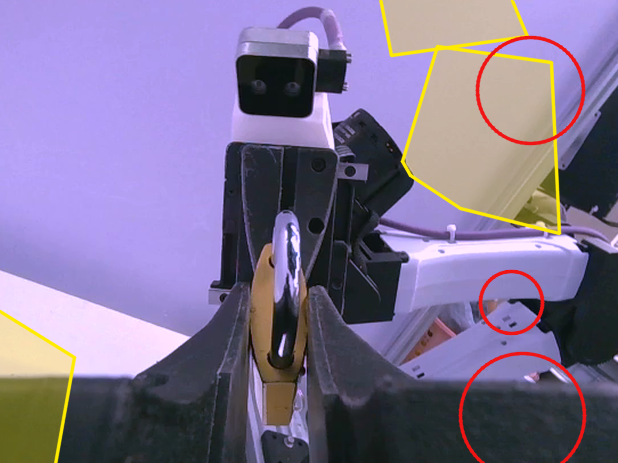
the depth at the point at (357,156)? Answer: Around 12.3 inches.
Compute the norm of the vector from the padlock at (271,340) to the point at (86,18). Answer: I'd say 21.8 inches.
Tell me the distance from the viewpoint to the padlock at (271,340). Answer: It's 4.4 inches away.
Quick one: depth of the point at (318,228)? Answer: Depth: 8.7 inches.
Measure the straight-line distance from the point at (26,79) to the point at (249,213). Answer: Best guess: 18.6 inches.
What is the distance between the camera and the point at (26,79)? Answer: About 20.6 inches.
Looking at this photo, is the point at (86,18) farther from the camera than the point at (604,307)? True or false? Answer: True.
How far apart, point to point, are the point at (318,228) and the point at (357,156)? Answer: Around 4.2 inches, point to point.
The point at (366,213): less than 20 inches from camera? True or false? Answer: True.
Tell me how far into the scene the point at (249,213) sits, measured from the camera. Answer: 8.6 inches.
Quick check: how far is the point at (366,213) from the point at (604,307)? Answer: Around 9.8 inches, point to point.
